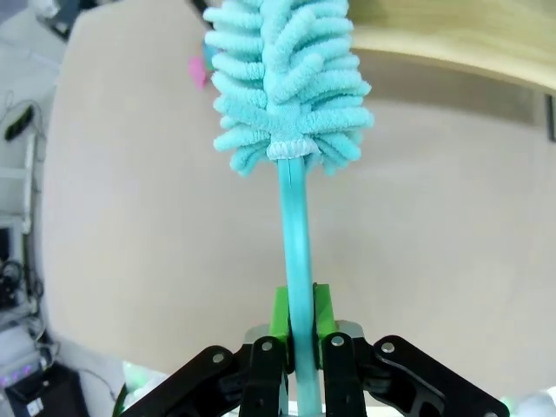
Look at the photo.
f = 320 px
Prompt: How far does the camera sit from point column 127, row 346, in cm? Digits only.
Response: 43.5

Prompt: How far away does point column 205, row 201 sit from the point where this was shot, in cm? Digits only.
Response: 39.9

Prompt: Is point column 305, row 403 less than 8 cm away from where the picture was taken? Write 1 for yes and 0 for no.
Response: 0

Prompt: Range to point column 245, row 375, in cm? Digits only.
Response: 10.0

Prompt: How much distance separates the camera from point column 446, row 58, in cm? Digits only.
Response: 19.5

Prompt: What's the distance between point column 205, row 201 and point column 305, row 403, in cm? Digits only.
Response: 31.7

